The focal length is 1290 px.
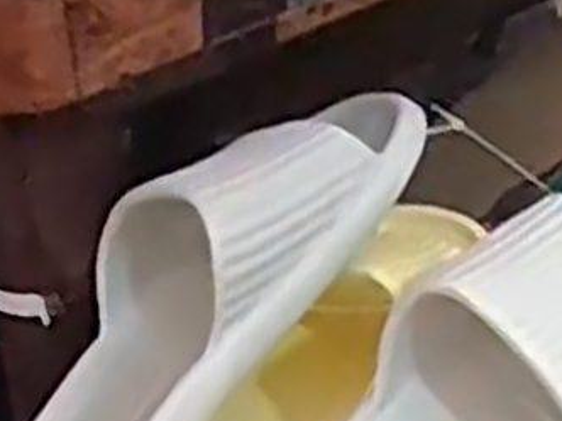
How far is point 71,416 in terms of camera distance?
0.53m

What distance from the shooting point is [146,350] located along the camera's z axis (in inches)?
21.36

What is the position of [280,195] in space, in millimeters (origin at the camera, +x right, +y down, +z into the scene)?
(0, -6, 509)

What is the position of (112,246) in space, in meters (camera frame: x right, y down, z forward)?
(-0.071, 0.015, 0.550)

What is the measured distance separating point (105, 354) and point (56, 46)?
13.9cm

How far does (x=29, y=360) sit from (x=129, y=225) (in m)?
0.08

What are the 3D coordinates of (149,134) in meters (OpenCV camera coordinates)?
(-0.056, -0.032, 0.559)

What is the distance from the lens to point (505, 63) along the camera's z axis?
772 millimetres

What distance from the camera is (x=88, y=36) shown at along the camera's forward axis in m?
0.49

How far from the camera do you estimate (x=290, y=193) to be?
1.680 ft

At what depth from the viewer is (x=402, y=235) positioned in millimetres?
611

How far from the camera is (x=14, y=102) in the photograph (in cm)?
50.7

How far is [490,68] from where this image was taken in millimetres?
764

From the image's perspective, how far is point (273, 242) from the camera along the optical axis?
1.644 ft

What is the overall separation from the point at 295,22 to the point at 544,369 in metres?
0.22
